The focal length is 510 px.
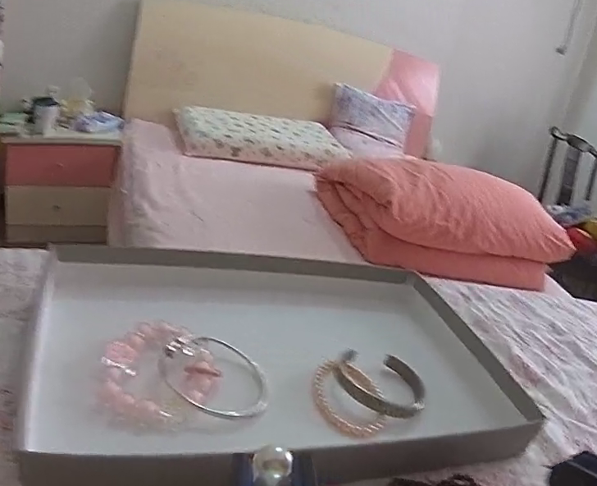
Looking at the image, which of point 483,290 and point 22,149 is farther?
point 22,149

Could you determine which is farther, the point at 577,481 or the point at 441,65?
the point at 441,65

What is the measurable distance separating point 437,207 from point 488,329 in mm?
865

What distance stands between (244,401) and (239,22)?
2.060m

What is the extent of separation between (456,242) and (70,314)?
1143 mm

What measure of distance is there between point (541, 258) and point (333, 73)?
1.307 metres

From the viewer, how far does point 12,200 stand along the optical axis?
5.701 feet

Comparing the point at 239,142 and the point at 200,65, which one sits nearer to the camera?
the point at 239,142

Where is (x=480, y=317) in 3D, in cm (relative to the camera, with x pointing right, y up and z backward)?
(18.9, -7.1, -49.8)

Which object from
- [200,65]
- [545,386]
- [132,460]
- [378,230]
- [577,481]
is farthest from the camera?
[200,65]

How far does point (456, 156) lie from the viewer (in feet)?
9.204

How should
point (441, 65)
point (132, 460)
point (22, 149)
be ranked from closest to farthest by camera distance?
point (132, 460) < point (22, 149) < point (441, 65)

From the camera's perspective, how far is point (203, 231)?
125.2 cm

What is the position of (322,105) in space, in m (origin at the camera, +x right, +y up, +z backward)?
(0.116, 0.648, -2.308)

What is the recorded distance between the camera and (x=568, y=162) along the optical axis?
249.6 centimetres

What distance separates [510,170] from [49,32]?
2651mm

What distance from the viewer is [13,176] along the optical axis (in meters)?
1.702

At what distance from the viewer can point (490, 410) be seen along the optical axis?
0.347 meters

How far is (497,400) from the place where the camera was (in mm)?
347

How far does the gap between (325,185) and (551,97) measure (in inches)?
81.59

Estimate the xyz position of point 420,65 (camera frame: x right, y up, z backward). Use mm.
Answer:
(612, 919, -2407)

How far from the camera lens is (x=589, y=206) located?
239.4cm

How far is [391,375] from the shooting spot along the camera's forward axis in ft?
1.185
